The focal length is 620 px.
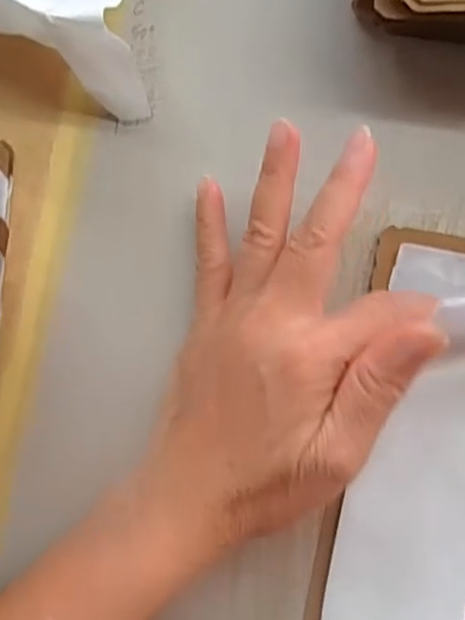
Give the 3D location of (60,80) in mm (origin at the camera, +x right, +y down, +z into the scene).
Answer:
(-83, -111, 297)

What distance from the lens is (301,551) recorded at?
282mm

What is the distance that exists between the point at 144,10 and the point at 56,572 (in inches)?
9.98

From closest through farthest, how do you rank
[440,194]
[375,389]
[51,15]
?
1. [375,389]
2. [51,15]
3. [440,194]

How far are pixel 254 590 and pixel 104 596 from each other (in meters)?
0.078

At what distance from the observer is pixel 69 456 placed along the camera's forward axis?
28.8 centimetres

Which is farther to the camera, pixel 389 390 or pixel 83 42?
pixel 83 42

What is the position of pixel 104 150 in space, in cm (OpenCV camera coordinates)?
(-6.1, -7.6, 29.3)

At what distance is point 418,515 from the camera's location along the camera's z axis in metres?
0.277

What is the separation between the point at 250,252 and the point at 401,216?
0.078 meters

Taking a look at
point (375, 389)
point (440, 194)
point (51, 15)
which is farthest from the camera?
point (440, 194)

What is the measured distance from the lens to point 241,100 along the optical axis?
293mm

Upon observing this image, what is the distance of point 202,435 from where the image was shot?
9.55 inches

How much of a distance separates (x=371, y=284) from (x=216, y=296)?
7.2 cm

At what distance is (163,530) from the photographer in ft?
0.772

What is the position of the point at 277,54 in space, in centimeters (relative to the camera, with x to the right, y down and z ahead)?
(2.1, -12.0, 29.4)

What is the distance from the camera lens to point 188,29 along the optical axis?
0.296m

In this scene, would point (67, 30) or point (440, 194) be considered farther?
point (440, 194)

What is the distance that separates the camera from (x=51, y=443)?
0.288 meters

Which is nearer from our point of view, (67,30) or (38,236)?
(67,30)

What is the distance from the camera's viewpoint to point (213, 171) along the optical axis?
0.945 feet

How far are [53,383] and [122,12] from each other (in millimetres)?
179

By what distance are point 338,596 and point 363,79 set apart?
234 millimetres
